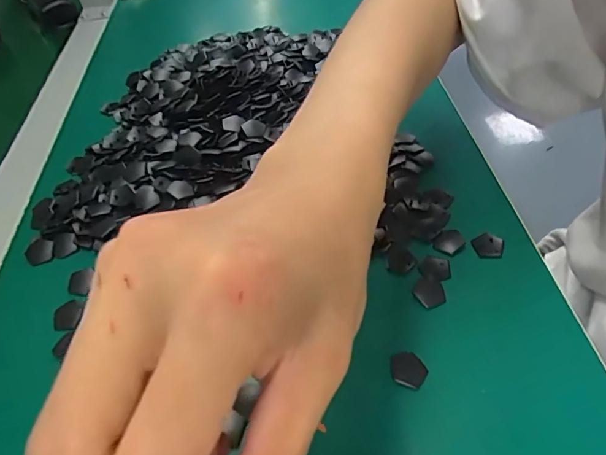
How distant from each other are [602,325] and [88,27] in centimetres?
65.2

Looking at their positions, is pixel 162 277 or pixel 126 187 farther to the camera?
pixel 126 187

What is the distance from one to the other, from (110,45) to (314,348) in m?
0.605

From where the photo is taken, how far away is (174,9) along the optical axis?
69.5 centimetres

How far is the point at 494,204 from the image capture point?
320 mm

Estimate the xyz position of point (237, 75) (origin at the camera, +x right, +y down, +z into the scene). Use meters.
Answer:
(-0.058, -0.134, 0.426)

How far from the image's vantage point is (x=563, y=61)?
268mm

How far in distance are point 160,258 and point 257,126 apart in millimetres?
276

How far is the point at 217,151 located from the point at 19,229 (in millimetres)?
154

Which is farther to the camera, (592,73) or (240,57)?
(240,57)

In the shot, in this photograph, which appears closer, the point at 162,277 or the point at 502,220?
the point at 162,277

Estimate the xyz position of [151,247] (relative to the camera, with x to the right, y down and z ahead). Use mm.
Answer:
(-35, 5, 112)

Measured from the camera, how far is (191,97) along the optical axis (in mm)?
413

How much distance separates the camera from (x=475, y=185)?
335 mm

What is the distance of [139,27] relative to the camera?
66.3 cm

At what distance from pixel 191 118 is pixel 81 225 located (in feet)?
0.402

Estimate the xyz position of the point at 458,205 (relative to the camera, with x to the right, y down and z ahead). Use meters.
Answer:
(0.107, -0.015, 0.326)

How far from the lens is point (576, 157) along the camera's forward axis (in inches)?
29.96

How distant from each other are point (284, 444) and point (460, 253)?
0.675 ft

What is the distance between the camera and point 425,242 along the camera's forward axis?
303 mm

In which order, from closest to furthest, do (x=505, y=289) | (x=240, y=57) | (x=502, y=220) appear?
(x=505, y=289), (x=502, y=220), (x=240, y=57)

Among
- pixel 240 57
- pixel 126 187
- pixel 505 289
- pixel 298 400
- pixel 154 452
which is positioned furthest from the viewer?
pixel 240 57

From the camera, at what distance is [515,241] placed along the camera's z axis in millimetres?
295
